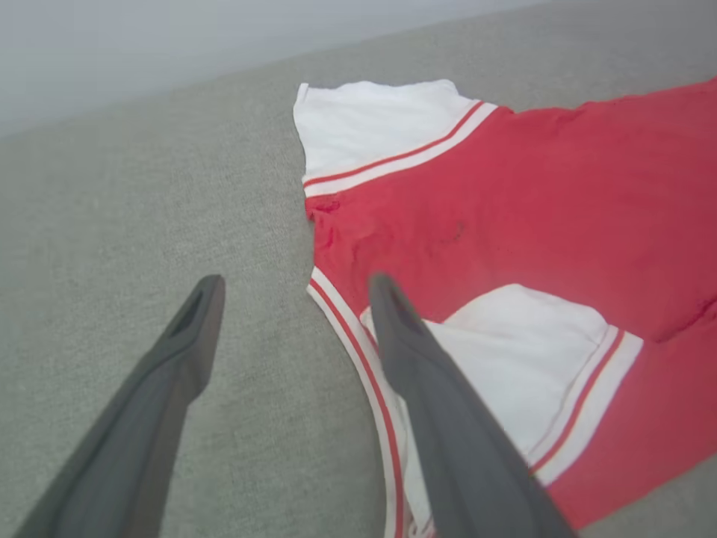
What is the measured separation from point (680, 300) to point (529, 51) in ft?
0.880

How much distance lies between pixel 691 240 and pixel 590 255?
3.14 inches

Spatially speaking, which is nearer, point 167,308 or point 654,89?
point 167,308

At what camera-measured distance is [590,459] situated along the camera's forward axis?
195mm

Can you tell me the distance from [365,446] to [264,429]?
0.054 m

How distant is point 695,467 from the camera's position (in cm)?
21.5

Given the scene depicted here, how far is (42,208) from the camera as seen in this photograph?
253 millimetres

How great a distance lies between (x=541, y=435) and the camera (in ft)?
0.646

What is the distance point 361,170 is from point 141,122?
21.3 centimetres

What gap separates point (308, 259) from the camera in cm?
24.0

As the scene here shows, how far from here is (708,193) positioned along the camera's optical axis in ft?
0.950

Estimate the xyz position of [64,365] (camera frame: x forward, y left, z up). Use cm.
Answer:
(19.8, 17.6, -5.9)

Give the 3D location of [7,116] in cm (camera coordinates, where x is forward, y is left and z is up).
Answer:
(41.3, 46.8, 20.4)

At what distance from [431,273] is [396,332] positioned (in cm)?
15.9

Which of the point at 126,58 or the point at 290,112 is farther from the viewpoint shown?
the point at 126,58

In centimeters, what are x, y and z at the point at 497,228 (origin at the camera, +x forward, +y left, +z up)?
(25.9, -9.3, 2.8)

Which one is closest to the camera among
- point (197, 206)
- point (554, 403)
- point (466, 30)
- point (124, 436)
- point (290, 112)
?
point (124, 436)

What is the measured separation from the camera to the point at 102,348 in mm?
204

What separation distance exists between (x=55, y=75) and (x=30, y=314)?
376mm

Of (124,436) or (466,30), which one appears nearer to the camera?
(124,436)

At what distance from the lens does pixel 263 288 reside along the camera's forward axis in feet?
0.749

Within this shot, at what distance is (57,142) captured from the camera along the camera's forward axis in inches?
11.57

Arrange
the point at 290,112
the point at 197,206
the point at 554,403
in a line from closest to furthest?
the point at 554,403, the point at 197,206, the point at 290,112
